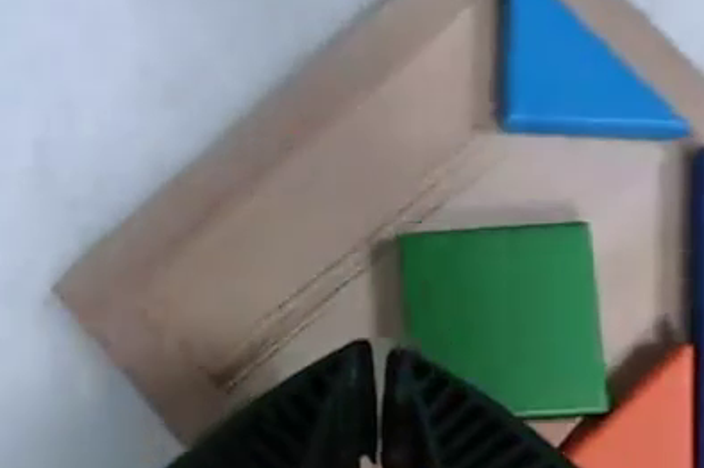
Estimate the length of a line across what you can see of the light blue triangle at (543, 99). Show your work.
Real size: about 2.7 cm
Opposite edges: (511, 133), (603, 40)
Size in the image = sqrt((603 - 511)^2 + (133 - 40)^2) = 131 px
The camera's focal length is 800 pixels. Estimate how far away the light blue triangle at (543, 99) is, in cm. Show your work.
Distance from the camera = focal length * real size / size in the image = 800 * 2.7 / 131 = 16.5 cm
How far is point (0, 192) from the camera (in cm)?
17.2
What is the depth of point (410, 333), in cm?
15.7
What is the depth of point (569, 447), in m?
0.16
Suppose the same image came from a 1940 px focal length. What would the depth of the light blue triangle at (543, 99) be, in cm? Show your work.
Distance from the camera = focal length * real size / size in the image = 1940 * 2.7 / 131 = 40.0 cm
